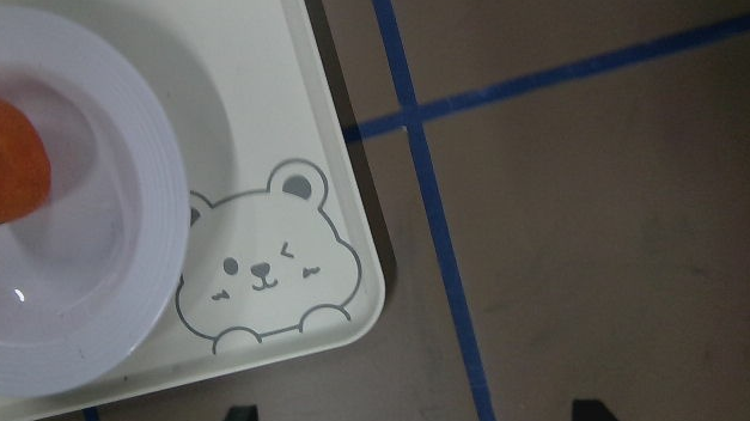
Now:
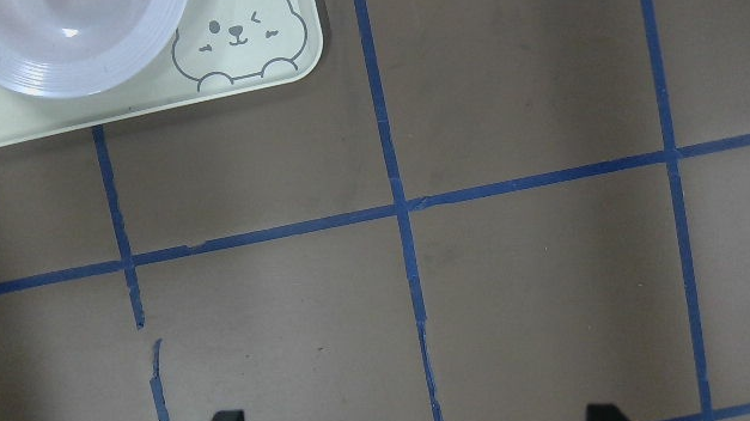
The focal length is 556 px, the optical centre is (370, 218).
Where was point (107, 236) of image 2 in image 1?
out of view
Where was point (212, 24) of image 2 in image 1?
[227, 263]
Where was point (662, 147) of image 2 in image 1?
out of view
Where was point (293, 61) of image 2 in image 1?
[344, 308]
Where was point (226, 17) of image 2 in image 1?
[246, 252]
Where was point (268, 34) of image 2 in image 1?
[306, 272]
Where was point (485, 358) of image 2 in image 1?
out of view
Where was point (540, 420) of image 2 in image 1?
out of view
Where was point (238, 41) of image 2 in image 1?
[265, 283]
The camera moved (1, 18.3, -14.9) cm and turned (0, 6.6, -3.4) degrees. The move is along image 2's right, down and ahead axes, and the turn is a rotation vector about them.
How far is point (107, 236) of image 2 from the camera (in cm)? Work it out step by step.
Same point in image 1: out of view, so can't triangulate
Depth by eye ≈ 48.2 cm
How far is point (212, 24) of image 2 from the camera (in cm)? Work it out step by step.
Same point in image 1: (227, 263)
Lens distortion: small
With the camera's turn undone = (227, 263) rotated by (0, -6.6, 3.4) degrees = (154, 254)
Shift in y = 254 - 24 = 230 px
Pixels from centre = 254 - 218 = 36 px
Depth = (focal length * move down - pixels from centre * move ahead) / shift = (556 * 18.3 - 36 * (-14.9)) / 230 = (10174.8 - (-536.4)) / 230 = 10711.2 / 230 = 46.6 cm
